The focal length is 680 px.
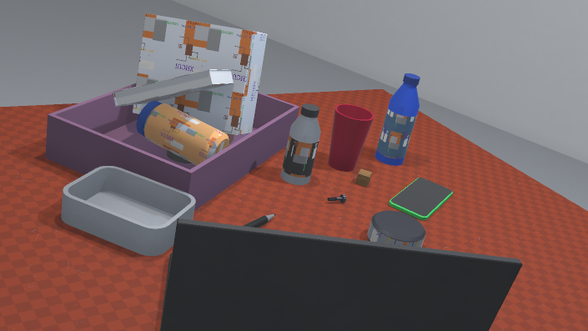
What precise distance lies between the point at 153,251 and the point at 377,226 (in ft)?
1.10

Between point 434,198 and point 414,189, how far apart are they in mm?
40

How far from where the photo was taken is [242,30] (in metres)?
1.11

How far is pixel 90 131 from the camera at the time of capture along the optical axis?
3.359 ft

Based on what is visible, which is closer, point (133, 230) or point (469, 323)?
point (469, 323)

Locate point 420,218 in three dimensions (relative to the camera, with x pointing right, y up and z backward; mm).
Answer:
(212, -88, -1136)

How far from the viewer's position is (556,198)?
1.33m

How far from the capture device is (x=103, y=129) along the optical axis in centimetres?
118.2

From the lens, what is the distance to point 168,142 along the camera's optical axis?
1.10 meters

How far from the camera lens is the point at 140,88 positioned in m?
1.06

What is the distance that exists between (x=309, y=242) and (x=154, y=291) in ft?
0.99

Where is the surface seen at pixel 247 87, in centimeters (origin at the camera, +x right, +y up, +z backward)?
(-7.8, 12.9, -113.3)

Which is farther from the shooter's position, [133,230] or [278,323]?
[133,230]

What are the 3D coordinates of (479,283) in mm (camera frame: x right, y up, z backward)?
(180, -115, -660)

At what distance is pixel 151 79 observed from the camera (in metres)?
1.18

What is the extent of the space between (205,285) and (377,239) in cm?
43.6

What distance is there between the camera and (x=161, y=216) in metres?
0.99

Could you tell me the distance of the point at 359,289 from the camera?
65.3cm

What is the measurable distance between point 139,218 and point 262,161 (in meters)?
0.30

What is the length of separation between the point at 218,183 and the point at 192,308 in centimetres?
43.2
